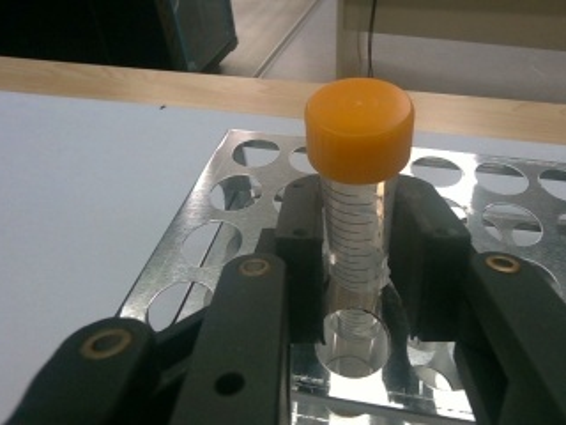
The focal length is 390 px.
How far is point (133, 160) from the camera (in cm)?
27.1
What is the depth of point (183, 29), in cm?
143.5
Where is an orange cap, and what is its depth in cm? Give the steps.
Position in the image: (358, 108)
Edges: (306, 131), (411, 131)
Size in pixels = 411 - 306 = 105 px
Physical size ≈ 1.8 cm
Depth = focal length × physical size / size in pixels = 390 × 1.8 / 105 = 6.7 cm
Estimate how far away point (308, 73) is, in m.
1.886
